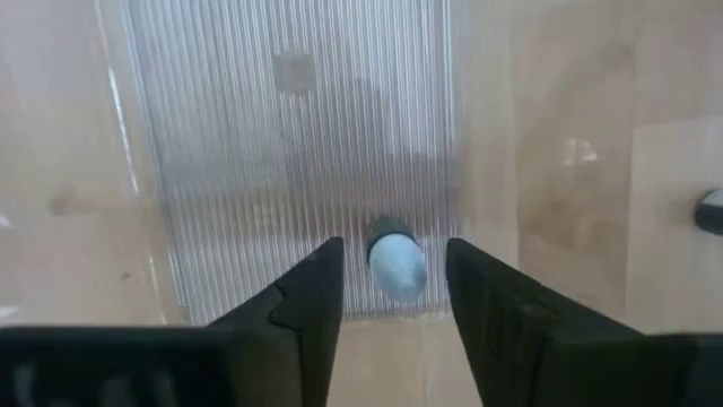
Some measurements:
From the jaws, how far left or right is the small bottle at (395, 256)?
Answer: 0.2 cm to the left
